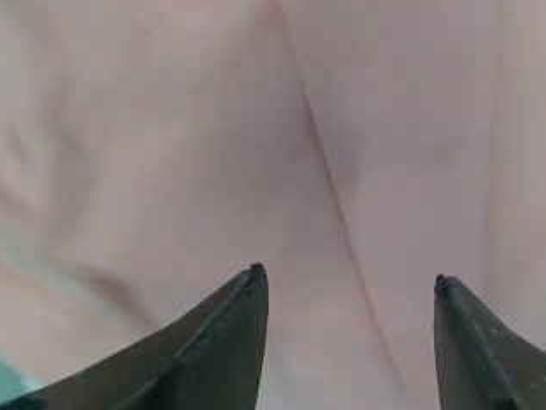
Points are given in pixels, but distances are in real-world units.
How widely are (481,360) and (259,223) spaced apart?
13.5 centimetres

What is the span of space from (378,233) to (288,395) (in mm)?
64

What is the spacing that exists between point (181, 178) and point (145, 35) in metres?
0.04

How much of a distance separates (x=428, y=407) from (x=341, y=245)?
6.8cm

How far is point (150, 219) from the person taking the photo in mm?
222

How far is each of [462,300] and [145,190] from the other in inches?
4.95

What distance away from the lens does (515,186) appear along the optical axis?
0.22m

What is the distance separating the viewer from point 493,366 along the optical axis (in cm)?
8.9

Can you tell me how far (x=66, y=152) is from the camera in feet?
0.72

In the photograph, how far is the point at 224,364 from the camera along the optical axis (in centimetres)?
11.3

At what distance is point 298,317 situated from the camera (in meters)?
0.23

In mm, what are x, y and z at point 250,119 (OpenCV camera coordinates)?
(-6, -27, 215)

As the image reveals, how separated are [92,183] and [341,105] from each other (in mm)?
81

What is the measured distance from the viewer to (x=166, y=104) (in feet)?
0.70

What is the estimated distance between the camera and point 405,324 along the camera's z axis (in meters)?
0.23

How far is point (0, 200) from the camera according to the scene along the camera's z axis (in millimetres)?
222

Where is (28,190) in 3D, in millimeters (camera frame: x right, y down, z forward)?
(-74, -4, 221)

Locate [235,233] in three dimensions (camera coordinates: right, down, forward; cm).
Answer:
(-1.2, 0.9, 22.2)
